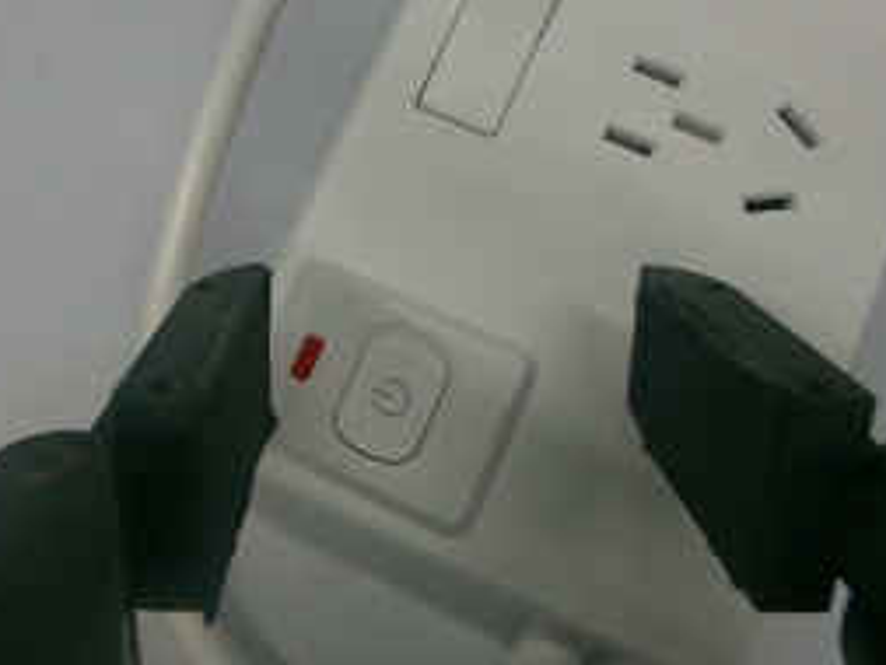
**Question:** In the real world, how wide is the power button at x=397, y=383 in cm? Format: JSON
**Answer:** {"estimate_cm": 1.3}

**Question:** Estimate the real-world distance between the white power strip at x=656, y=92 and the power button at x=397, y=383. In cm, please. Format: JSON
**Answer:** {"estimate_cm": 6.1}

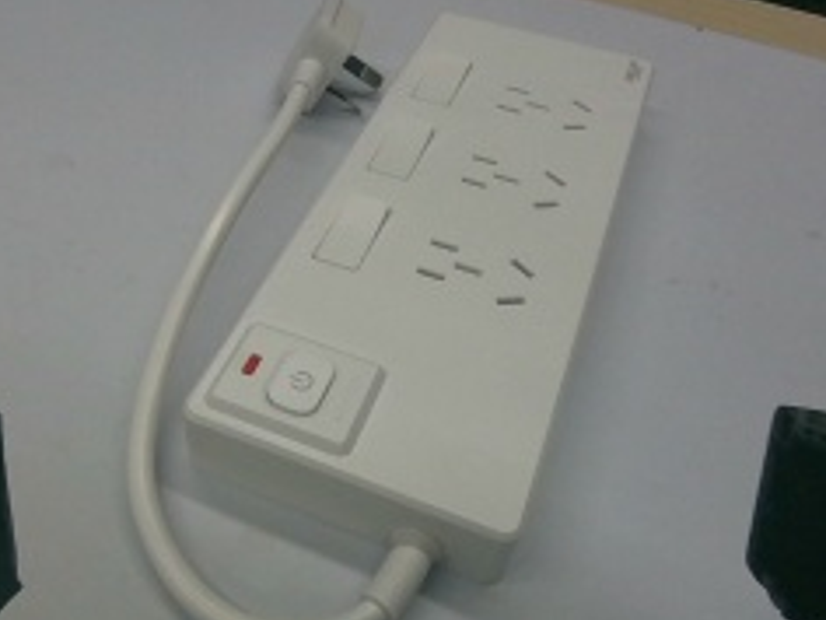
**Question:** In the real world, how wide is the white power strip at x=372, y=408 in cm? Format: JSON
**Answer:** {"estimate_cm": 8.3}

